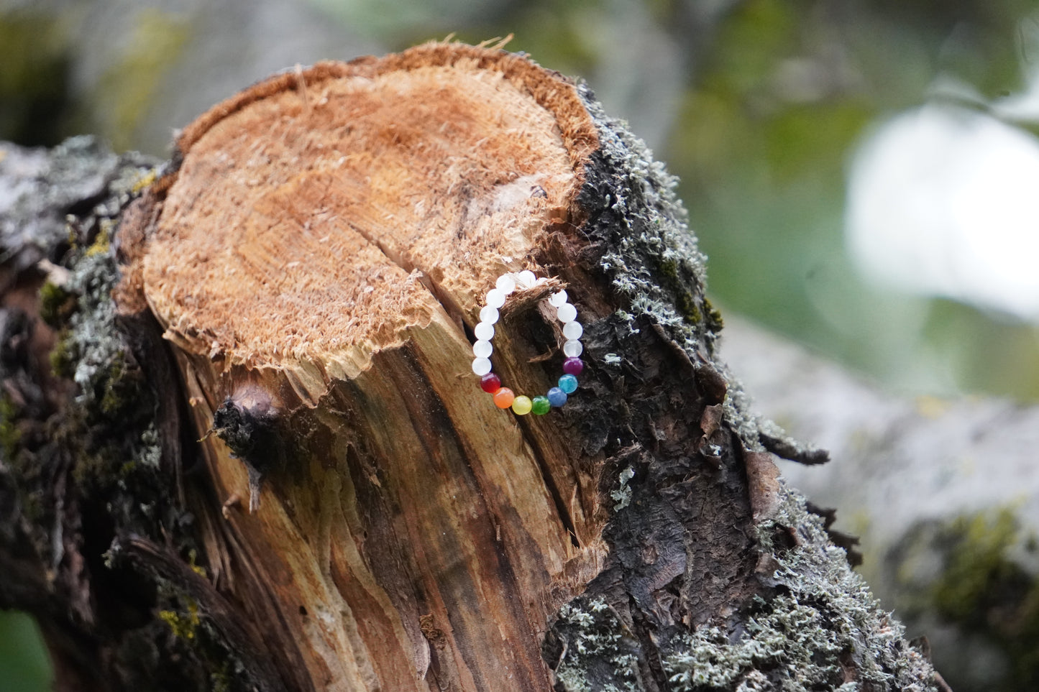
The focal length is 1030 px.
Along the camera's viewing axis, the surface at (x=77, y=527) is 0.62 metres out.
The estimated depth of the rainbow beaded bracelet seen at (x=488, y=349) from the camera is 0.48 metres.
The surface at (x=61, y=501) is at a depth of 0.62 metres.
In this image, the depth of the surface at (x=91, y=575) is roughly 0.61 metres.
Looking through the camera, the surface at (x=420, y=391) is about 0.49 metres away.
The surface at (x=61, y=501) lies at a distance from the rainbow beaded bracelet seen at (x=488, y=349) of about 0.31 metres.
Measured in 3D, the distance from the surface at (x=91, y=575) to the surface at (x=420, y=391) is 0.27 metres.
